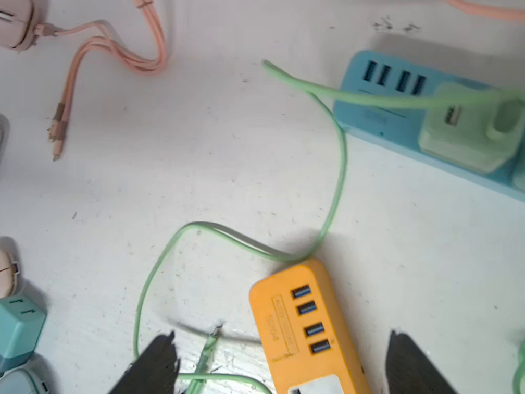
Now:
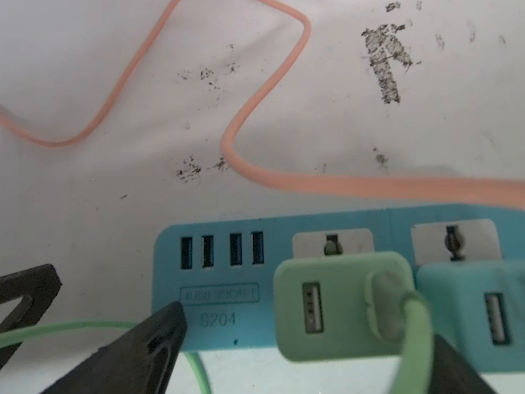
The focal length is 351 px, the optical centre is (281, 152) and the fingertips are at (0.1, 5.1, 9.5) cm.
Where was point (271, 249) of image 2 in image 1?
[428, 89]
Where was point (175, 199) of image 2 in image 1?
[367, 41]
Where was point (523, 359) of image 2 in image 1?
out of view
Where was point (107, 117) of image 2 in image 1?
out of view
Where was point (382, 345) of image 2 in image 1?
[488, 141]
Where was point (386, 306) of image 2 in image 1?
[501, 123]
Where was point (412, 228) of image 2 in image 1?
out of view
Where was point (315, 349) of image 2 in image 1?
[444, 134]
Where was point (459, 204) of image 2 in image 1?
out of view
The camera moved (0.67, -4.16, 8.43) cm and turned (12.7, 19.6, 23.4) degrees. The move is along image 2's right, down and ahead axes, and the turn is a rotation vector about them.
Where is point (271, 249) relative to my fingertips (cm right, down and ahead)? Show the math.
In image 1: (428, 89)
Lens distortion: small, but non-square pixels can throw off triangulation
Depth by eye ≈ 14.9 cm
Right of the camera ≈ -0.4 cm
Down from the camera ≈ 3.8 cm
From the fingertips = (right, down, depth) - fingertips = (-0.4, 3.8, 14.9) - (0.1, 5.1, 9.5) = (-0.5, -1.3, 5.4) cm
Between the fingers? no
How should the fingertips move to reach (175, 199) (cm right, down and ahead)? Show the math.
In image 1: (367, 41)
Lens distortion: small, but non-square pixels can throw off triangulation
Depth by eye ≈ 19.0 cm
Right of the camera ≈ -5.8 cm
Down from the camera ≈ 2.4 cm
From the fingertips = (right, down, depth) - fingertips = (-5.8, 2.4, 19.0) - (0.1, 5.1, 9.5) = (-5.9, -2.7, 9.5) cm
Between the fingers? no
